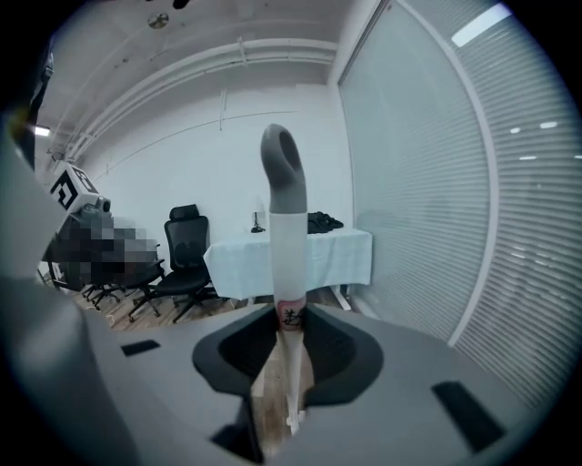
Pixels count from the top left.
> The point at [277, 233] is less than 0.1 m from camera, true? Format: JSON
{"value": true}
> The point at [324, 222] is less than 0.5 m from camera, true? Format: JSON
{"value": false}
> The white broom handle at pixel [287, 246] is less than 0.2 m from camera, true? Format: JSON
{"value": true}
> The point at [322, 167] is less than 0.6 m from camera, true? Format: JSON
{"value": false}
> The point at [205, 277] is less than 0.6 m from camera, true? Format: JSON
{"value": false}
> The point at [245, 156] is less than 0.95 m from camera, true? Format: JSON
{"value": false}
